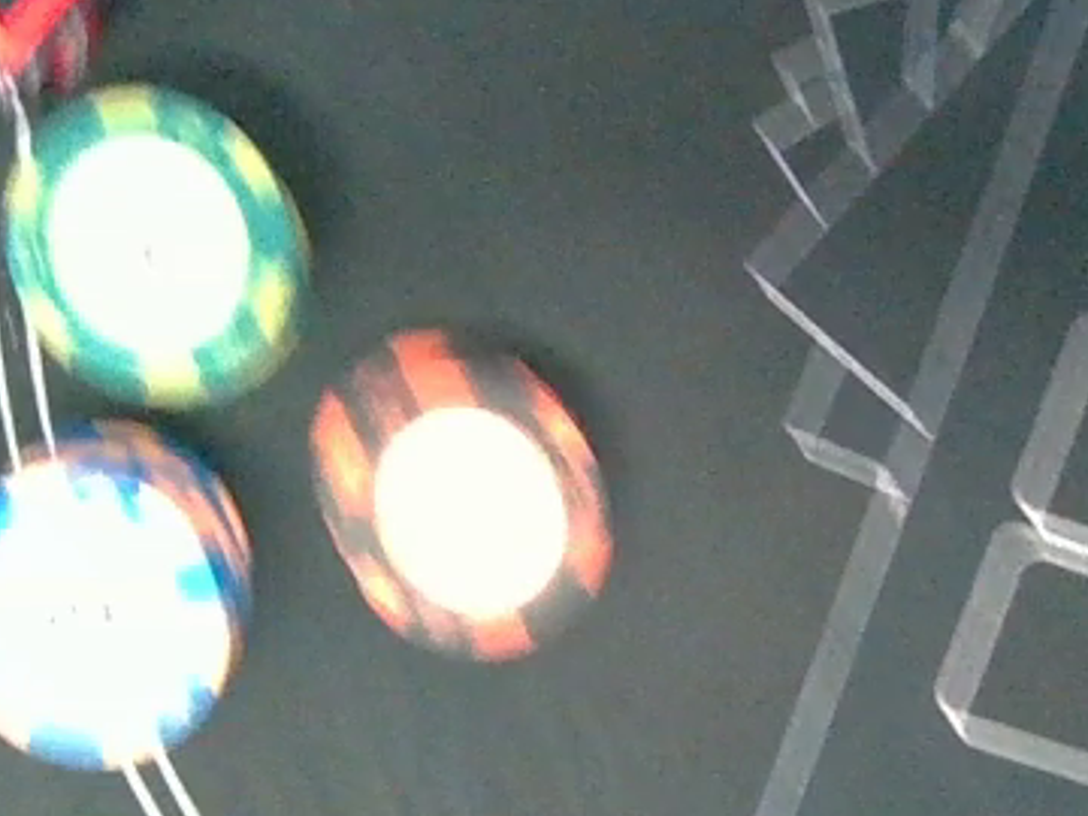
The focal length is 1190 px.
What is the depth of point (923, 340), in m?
0.185
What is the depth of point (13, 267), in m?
0.165
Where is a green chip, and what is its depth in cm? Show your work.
Location: (158, 249)
Opposite edges: (28, 312), (280, 186)
Size in the image = sqrt((280 - 28)^2 + (312 - 186)^2) = 282 px
Real size: about 4.0 cm
Distance from the camera = focal length * real size / size in the image = 1190 * 4.0 / 282 = 16.9 cm
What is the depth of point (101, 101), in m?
0.163
